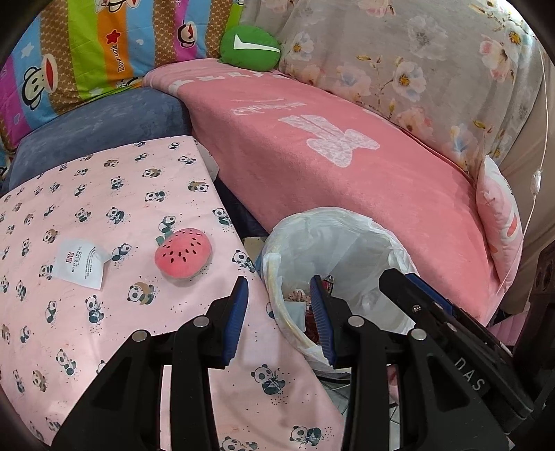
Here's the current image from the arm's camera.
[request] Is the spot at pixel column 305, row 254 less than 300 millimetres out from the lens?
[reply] No
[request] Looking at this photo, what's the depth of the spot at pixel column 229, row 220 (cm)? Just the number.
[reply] 31.5
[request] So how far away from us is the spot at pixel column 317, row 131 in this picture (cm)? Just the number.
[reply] 50.0
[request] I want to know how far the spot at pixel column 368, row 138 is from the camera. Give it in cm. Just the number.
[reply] 56.9
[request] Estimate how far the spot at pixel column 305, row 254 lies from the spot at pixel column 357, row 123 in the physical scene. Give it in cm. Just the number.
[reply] 51.0
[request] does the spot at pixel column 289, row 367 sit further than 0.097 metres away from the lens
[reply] Yes
